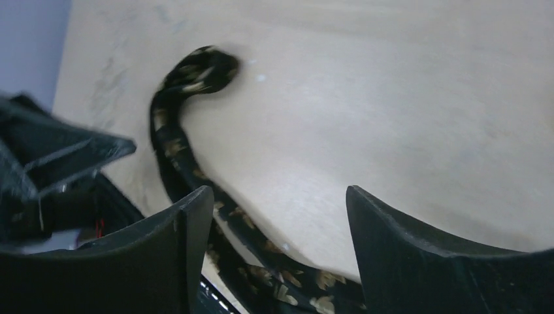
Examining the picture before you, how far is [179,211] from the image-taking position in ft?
0.34

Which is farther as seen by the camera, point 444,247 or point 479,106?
point 479,106

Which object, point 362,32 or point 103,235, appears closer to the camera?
point 362,32

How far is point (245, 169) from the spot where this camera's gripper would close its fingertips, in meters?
0.15

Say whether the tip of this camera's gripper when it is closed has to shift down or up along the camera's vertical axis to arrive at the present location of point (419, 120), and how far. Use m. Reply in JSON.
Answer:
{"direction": "up", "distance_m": 0.045}

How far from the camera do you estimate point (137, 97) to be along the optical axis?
40.2cm

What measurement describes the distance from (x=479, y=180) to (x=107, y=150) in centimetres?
29.0

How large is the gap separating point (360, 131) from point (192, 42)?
23.5 centimetres

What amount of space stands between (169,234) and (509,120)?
20.5cm

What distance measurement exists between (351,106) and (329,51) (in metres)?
0.05

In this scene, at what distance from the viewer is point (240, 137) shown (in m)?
0.30

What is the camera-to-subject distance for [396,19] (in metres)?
0.21

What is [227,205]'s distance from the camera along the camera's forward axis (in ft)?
0.94

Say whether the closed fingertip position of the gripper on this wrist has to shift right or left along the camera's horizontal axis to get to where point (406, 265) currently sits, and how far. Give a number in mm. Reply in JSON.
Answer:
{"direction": "right", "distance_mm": 36}

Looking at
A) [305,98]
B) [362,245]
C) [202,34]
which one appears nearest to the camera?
[362,245]

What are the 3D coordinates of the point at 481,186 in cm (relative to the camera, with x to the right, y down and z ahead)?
(13.1, 1.6, 18.4)

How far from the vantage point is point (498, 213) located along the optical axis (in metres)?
0.18

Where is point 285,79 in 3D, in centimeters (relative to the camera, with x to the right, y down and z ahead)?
(0.3, -7.7, 26.7)

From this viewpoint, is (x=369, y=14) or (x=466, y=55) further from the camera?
(x=369, y=14)

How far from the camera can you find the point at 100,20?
1.520ft

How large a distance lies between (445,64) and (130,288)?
0.722 ft

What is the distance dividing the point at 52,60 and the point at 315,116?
1.904 ft

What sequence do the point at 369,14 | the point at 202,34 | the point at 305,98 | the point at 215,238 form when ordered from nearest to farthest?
the point at 369,14 < the point at 305,98 < the point at 215,238 < the point at 202,34

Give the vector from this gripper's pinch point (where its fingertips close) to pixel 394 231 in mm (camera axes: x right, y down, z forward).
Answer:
(36, 6, -63)

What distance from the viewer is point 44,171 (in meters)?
0.22

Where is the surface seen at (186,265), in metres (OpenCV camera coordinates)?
(-0.036, 0.040, 0.107)

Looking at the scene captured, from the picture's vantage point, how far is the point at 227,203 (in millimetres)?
287
